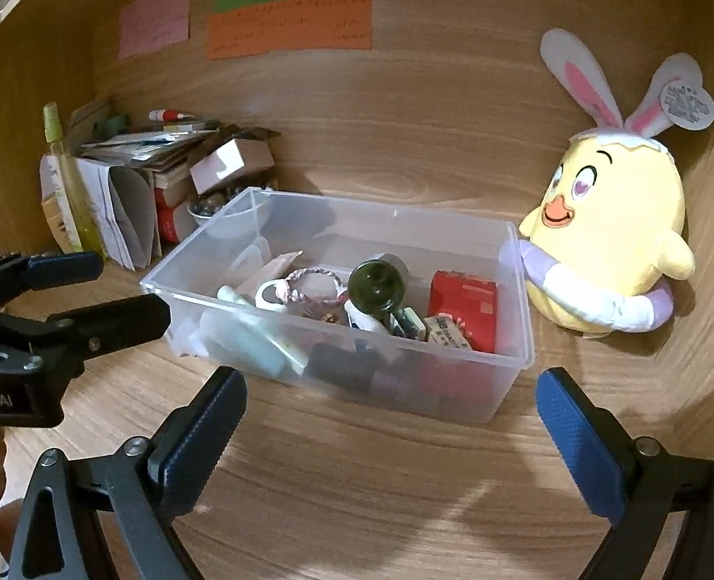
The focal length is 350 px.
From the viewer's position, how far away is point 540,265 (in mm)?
229

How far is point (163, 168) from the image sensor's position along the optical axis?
32.4 cm

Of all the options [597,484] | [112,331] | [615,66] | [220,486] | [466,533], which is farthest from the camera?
[615,66]

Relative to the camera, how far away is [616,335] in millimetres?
269

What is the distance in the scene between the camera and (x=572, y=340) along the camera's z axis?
10.67 inches

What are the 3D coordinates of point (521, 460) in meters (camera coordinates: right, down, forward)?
(0.105, 0.113, 0.194)

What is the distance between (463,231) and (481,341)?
10.3cm

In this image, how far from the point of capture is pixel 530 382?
0.243 metres

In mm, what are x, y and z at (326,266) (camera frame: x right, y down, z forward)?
(-31, -24, 366)

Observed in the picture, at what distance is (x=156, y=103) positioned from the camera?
15.51 inches

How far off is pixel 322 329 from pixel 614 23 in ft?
1.243

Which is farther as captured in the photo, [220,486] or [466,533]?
[220,486]

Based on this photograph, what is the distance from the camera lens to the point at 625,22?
0.619 ft

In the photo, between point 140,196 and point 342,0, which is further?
point 140,196

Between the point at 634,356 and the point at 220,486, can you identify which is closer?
the point at 220,486

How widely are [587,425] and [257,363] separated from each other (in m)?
0.216

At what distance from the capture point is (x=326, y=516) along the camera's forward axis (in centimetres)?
17.5

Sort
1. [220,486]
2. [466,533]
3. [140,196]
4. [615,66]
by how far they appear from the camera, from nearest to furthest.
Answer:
[466,533] < [220,486] < [615,66] < [140,196]

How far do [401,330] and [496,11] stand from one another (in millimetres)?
306

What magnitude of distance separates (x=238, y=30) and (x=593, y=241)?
1.385 feet

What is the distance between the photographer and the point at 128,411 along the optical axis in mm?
223

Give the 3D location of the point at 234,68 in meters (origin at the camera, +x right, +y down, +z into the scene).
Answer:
(-0.152, -0.259, 0.343)

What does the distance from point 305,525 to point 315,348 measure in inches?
4.24
